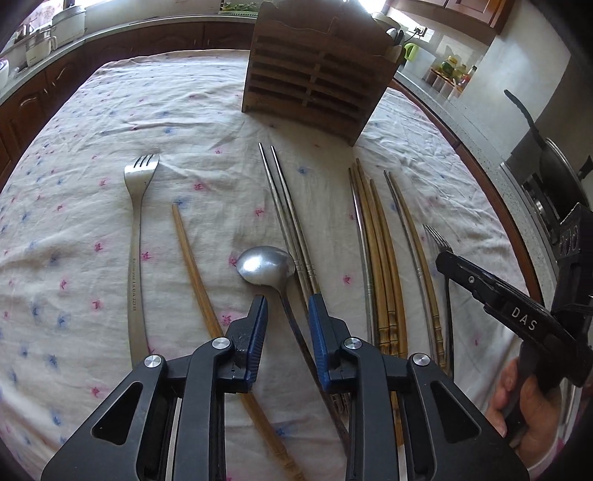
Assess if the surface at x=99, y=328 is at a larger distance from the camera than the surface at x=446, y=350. No.
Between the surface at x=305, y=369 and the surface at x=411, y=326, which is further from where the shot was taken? The surface at x=411, y=326.
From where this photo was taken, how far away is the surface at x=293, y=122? 24 centimeters.
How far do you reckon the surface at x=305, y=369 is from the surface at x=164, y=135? 23 centimeters.
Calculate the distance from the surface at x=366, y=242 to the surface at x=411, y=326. 8 centimeters.
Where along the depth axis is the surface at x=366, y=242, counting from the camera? 17 centimeters.
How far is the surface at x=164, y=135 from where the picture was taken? 18 centimeters.
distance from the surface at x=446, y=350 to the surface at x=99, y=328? 25 centimeters.
